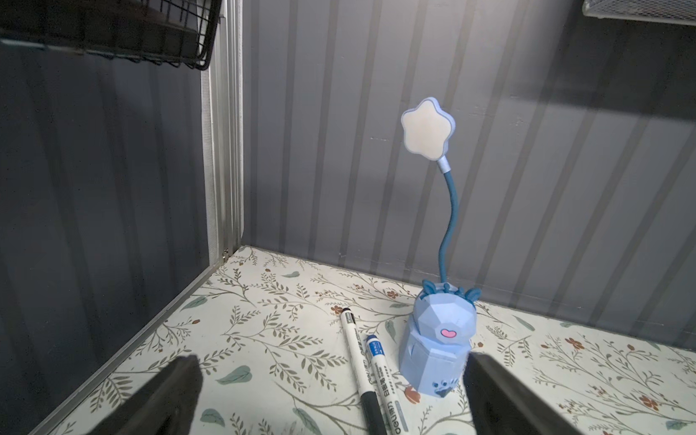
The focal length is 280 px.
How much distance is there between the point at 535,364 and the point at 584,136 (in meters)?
0.264

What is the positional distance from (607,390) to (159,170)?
555 millimetres

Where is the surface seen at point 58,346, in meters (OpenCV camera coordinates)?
(-0.268, 0.111, 0.243)

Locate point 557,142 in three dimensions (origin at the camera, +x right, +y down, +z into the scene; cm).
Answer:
(26.4, -9.0, 37.5)

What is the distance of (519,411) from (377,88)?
0.372 m

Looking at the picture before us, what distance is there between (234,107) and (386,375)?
0.384m

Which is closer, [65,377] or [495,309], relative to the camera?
[65,377]

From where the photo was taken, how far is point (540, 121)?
369 mm

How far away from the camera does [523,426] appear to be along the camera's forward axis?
0.072m

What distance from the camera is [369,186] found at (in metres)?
0.434

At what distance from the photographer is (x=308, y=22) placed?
363mm

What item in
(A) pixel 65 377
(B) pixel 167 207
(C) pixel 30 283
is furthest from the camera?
(B) pixel 167 207

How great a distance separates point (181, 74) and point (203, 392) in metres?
0.333

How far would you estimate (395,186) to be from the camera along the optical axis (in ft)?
1.407

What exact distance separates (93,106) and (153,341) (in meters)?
0.220

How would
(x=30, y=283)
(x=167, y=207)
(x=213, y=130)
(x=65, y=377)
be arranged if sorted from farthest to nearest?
(x=213, y=130) > (x=167, y=207) > (x=65, y=377) > (x=30, y=283)

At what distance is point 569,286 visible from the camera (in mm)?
440

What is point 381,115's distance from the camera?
0.393 metres

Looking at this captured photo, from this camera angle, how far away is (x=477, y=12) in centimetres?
33.6

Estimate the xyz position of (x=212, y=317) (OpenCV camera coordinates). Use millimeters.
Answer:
(-158, 108, 319)

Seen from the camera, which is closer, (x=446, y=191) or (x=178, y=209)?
(x=178, y=209)

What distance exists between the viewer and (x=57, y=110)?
0.681 ft

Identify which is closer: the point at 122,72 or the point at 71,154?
the point at 71,154
